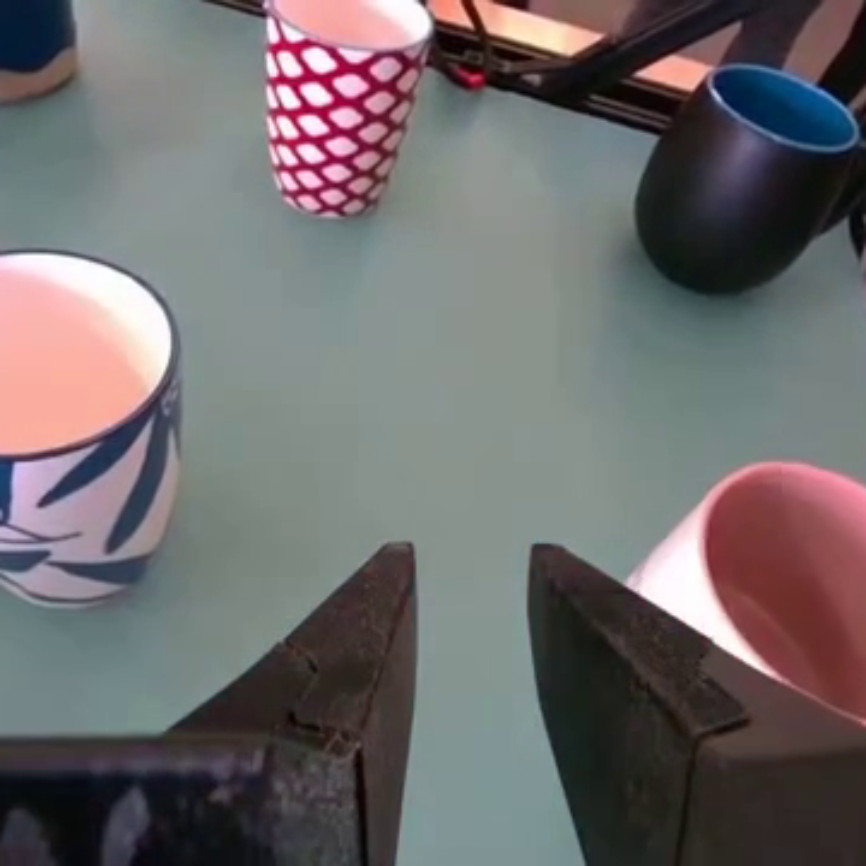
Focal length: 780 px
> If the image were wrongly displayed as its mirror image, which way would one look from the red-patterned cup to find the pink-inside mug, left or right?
Left
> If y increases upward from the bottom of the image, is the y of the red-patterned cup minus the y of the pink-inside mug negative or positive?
Positive
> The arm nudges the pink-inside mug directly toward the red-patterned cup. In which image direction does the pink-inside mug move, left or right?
Left
